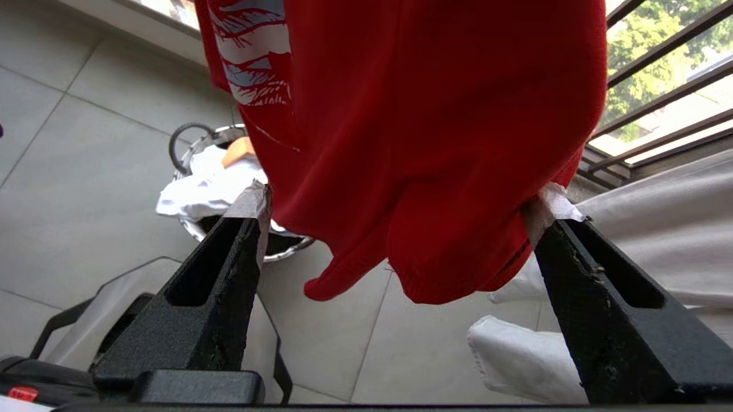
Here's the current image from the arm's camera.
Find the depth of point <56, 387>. 13.7 in from the camera.
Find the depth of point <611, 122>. 39.4 in from the camera.
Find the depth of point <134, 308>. 34.9 in from the camera.
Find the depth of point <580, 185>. 46.7 in from the camera.
